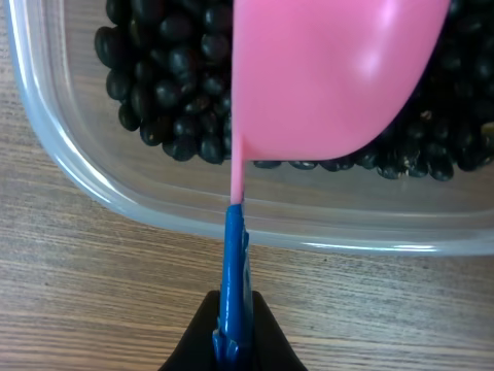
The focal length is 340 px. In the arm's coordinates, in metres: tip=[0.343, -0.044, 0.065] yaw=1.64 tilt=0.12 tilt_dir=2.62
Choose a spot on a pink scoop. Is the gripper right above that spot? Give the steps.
Pink scoop: at (302, 122)
Where the gripper would land: (225, 206)
Gap right in the picture ≈ 0.019 m
Gap up in the picture ≈ 0.051 m
Picture right, in the arm's axes = (cos(yaw), sin(yaw)) = (cos(1.64), sin(1.64)) = (-0.069, 0.998)
Picture up, in the arm's axes = (-sin(yaw), cos(yaw)) = (-0.998, -0.069)
Move = gap right × picture right + gap up × picture up = 0.019 × (-0.069, 0.998) + 0.051 × (-0.998, -0.069) = (-0.052, 0.015) m
New position = tip + move = (0.343, -0.044) + (-0.052, 0.015) = (0.291, -0.029) m
Distance to move = √((-0.052)² + 0.015²) = 0.054 m
Lined up (within 0.02 m)? 0.054 ≥ 0.02, so no
